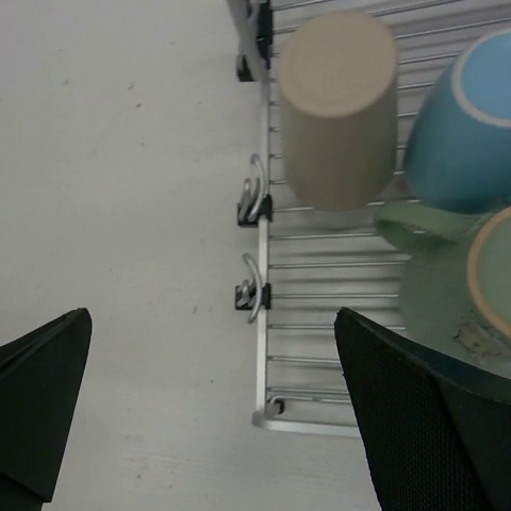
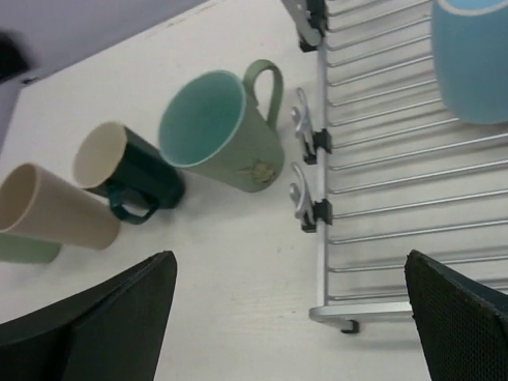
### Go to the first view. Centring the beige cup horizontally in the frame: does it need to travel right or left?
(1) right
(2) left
2

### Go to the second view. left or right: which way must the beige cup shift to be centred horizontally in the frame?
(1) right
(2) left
1

